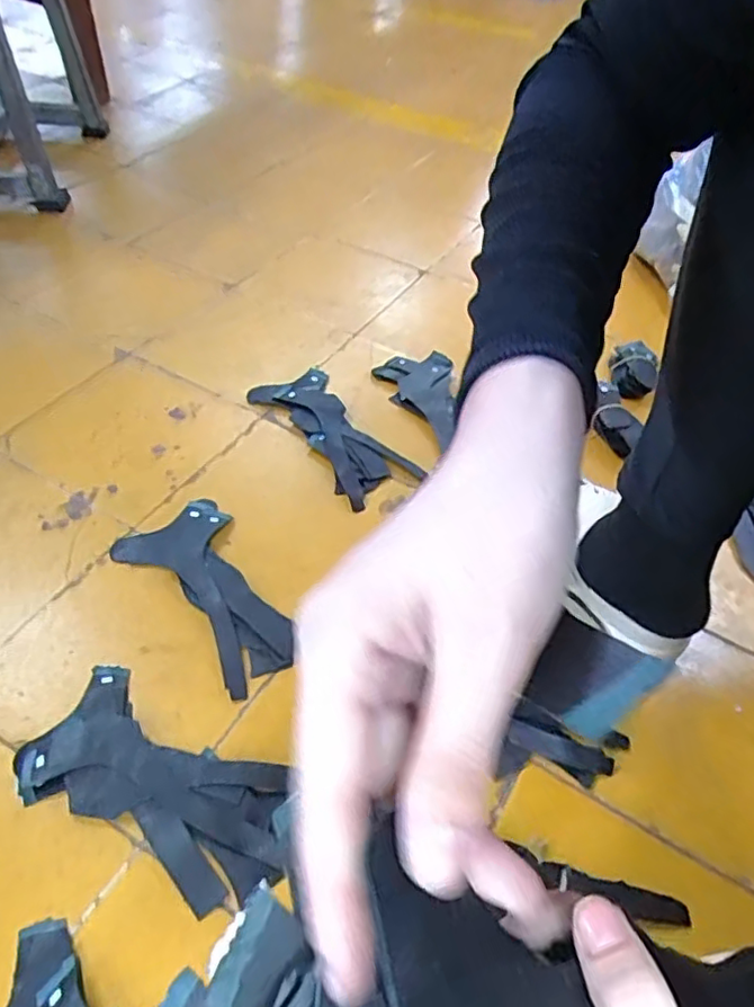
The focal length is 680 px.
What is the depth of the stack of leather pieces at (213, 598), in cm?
60.6
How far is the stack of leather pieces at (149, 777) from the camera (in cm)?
48.8
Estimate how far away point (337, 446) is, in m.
0.75
